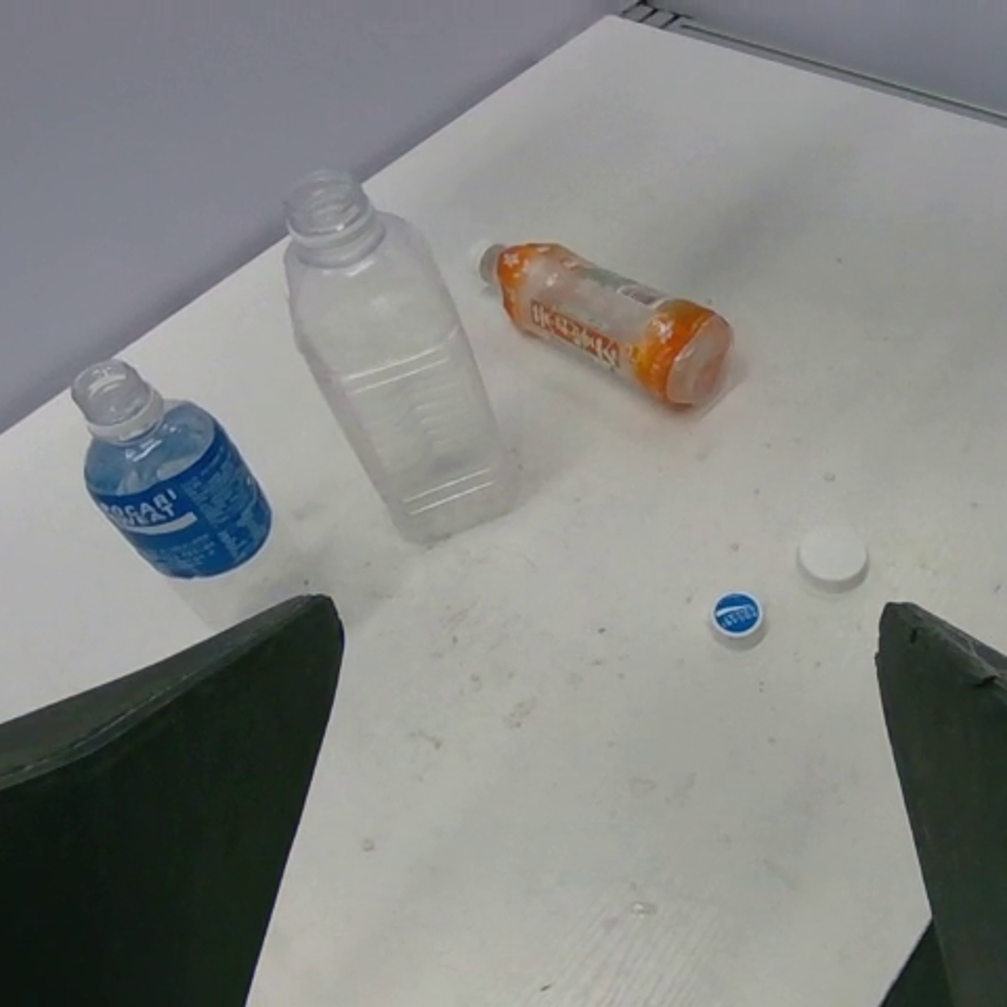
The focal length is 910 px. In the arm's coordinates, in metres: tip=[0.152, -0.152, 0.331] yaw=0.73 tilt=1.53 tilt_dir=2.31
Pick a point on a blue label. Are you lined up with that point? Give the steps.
Blue label: at (194, 523)
Where the gripper would land if lowered straight down: (688, 982)
Error right in the picture ~ -0.222 m
Error up in the picture ~ 0.170 m
Picture right, in the arm's axes = (cos(yaw), sin(yaw)) = (cos(0.73), sin(0.73)) = (0.745, 0.667)
Picture up, in the arm's axes = (-sin(yaw), cos(yaw)) = (-0.667, 0.745)
Move = error right * picture right + error up * picture up = -0.222 * (0.745, 0.667) + 0.170 * (-0.667, 0.745) = (-0.279, -0.021) m
Goal = tip + move = (0.152, -0.152) + (-0.279, -0.021) = (-0.127, -0.173) m
Distance to move = sqrt((-0.279)**2 + (-0.021)**2) = 0.280 m
Lined up (within 0.02 m)? 0.280 >= 0.02, so no
